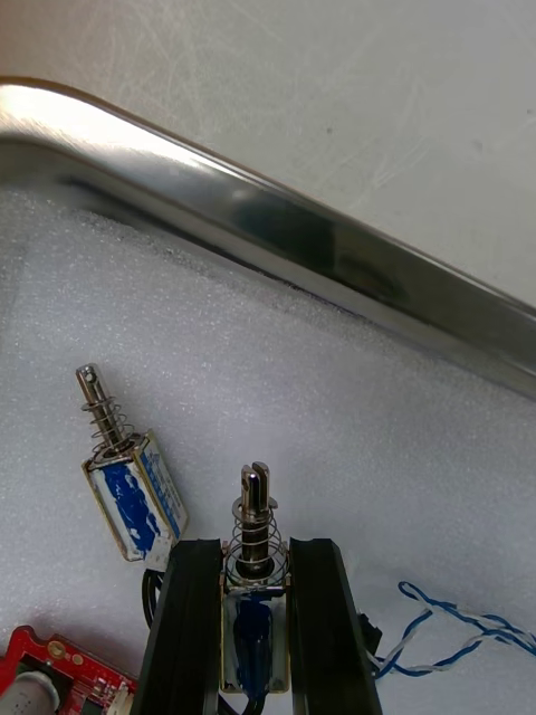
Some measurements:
depth of the spot at [404, 684]
Roughly is fine. 0.14 metres
Roughly how far is the spot at [72, 341] from the spot at [212, 26] in the actual scene? Roughly is fine. 0.09 metres
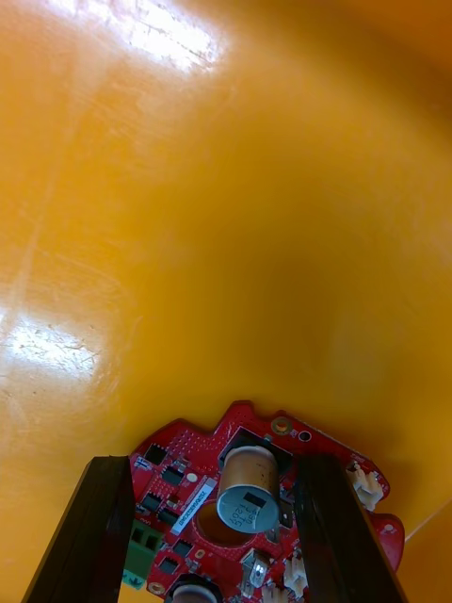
depth of the spot at [75, 213]
Roughly is fine. 0.08 metres
Roughly how far is the spot at [305, 433] from the spot at [200, 45] in the actual scene? Roughly is fine. 0.10 metres
